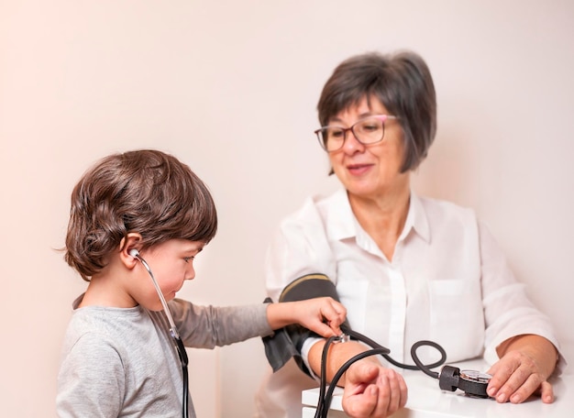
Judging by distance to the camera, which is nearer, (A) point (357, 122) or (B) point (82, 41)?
(A) point (357, 122)

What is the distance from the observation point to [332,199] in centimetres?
158

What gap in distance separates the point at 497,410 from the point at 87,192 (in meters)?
0.70

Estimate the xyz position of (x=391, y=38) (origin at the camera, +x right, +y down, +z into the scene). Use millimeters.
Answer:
(309, -504, 2061)

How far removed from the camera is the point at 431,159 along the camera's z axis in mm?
2055

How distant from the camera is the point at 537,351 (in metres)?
1.29

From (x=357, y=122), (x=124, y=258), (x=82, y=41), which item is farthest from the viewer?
(x=82, y=41)

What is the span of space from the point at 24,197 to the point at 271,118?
0.74 m

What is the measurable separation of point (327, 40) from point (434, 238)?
0.79 meters

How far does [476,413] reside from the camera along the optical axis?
103 centimetres

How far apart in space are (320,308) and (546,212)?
39.4 inches

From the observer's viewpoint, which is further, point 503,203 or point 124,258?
point 503,203

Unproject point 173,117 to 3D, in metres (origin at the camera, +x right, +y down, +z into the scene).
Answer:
(-0.31, -0.25, 1.94)

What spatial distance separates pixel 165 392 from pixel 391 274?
61 cm

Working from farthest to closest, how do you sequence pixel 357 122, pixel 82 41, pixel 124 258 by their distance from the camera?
1. pixel 82 41
2. pixel 357 122
3. pixel 124 258

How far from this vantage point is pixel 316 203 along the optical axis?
62.3 inches

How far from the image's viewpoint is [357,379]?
104 cm

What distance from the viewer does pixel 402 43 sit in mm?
2053

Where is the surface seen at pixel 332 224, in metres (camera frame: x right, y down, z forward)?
(0.10, 0.03, 1.53)

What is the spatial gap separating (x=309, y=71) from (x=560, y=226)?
0.85 meters

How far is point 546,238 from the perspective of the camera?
199cm

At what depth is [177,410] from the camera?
1.09m

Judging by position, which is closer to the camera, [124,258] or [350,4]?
[124,258]
